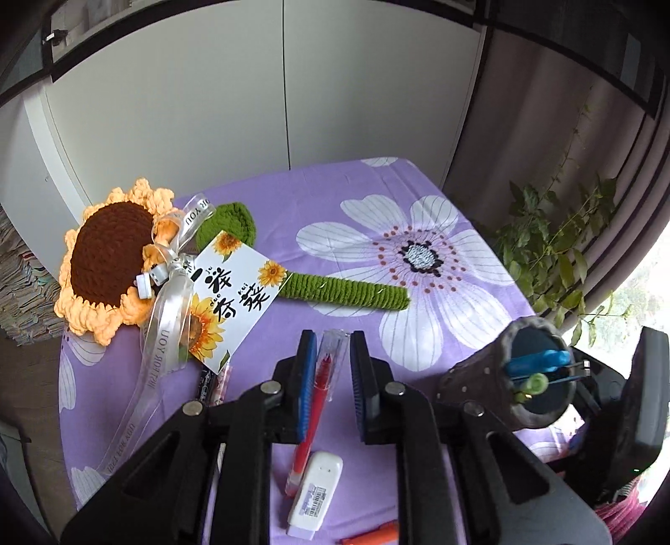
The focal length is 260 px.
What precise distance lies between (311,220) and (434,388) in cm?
22.5

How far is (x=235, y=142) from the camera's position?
470 mm

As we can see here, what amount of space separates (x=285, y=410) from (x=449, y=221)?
314 mm

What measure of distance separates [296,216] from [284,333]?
15.1cm

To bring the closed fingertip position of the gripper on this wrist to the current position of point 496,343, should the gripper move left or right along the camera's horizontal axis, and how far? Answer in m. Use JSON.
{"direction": "right", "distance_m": 0.092}

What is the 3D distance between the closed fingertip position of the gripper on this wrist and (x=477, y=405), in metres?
0.079

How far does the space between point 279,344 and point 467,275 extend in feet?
0.701

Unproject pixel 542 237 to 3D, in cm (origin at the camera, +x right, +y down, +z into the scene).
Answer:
(38.4, -6.8, 36.2)

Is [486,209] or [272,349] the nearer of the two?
[272,349]

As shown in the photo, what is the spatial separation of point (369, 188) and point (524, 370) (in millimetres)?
309

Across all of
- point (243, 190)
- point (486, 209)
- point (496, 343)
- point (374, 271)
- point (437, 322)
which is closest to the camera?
point (496, 343)

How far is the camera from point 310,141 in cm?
54.1

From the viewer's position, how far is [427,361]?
208 millimetres

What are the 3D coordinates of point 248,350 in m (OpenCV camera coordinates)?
(-0.076, 0.066, 0.206)

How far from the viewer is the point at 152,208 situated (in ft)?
0.773

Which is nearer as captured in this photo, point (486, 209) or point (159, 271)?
point (159, 271)

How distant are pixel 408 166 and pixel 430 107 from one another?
1.104 ft

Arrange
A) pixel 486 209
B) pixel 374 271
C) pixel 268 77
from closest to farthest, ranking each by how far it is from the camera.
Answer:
pixel 374 271, pixel 268 77, pixel 486 209

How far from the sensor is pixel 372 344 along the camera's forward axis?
8.52 inches

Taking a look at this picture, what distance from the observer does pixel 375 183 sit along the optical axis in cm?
35.7

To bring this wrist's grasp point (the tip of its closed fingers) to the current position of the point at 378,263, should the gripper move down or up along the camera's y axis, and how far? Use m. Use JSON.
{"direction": "up", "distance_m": 0.046}

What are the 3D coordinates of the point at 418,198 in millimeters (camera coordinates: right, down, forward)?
(117, -106, 340)

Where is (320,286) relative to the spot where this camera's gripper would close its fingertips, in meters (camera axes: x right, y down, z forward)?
(-0.014, -0.024, 0.090)

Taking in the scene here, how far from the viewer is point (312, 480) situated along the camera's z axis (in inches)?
5.25

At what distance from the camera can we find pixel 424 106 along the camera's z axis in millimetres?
546

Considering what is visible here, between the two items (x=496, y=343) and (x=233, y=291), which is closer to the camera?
(x=496, y=343)

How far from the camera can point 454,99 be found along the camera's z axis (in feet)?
1.785
